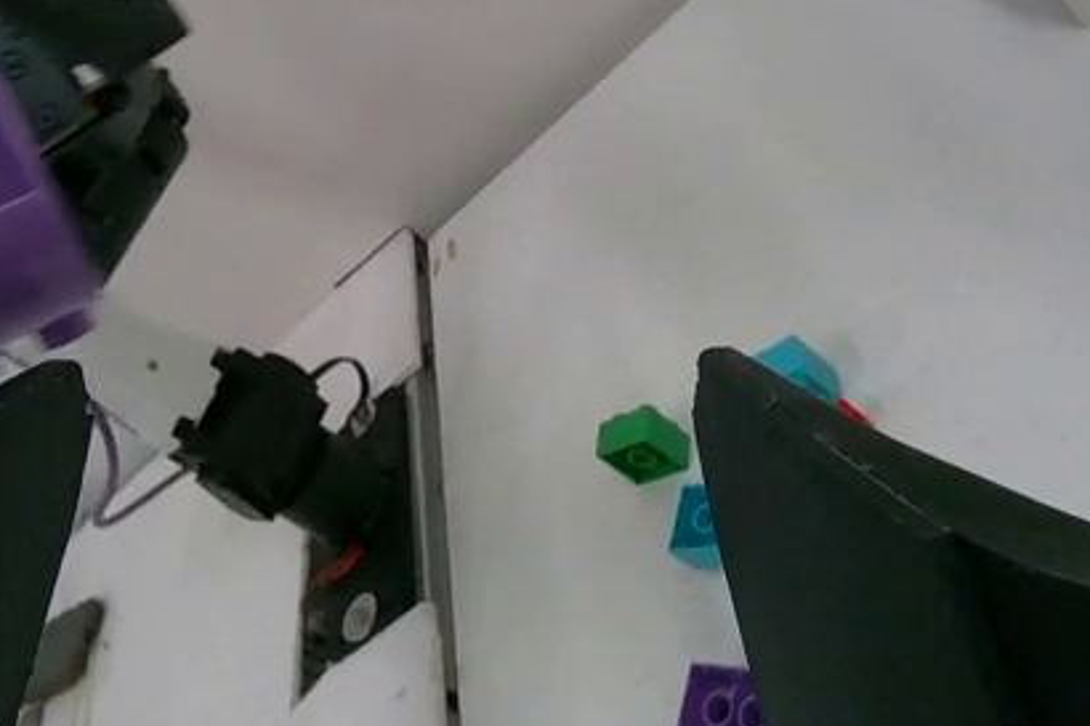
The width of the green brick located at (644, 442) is 40mm.
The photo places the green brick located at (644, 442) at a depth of 491mm.
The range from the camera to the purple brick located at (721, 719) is 386mm.
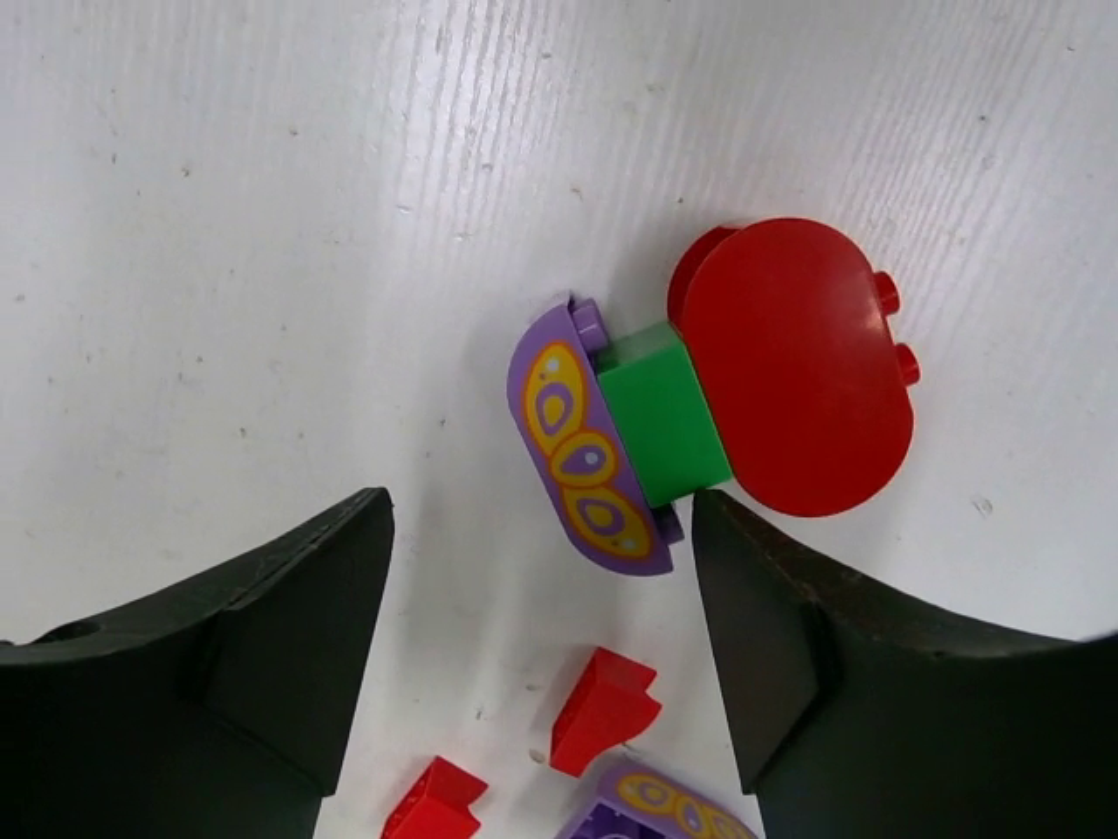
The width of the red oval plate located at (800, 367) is 38mm.
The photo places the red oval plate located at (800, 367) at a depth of 136mm.
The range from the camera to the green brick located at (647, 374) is 137mm.
